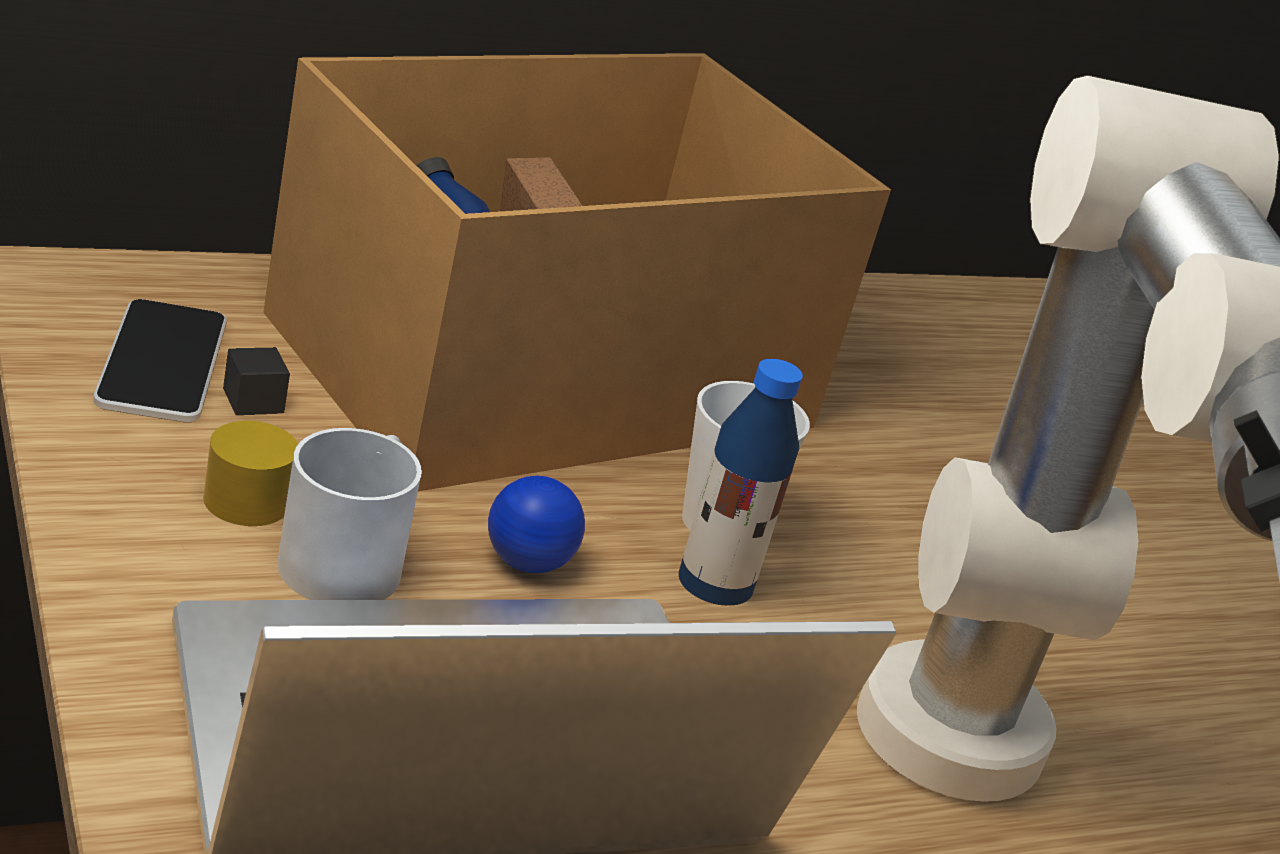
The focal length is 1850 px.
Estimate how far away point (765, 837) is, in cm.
110.2
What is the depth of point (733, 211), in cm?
134.6
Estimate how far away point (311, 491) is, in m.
1.158
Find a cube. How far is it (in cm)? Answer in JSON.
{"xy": [256, 381], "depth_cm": 134.7}
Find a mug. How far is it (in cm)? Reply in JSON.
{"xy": [343, 527], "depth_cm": 116.3}
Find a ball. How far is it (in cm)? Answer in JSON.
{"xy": [536, 524], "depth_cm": 123.3}
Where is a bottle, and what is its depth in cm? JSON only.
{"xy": [744, 490], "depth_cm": 124.4}
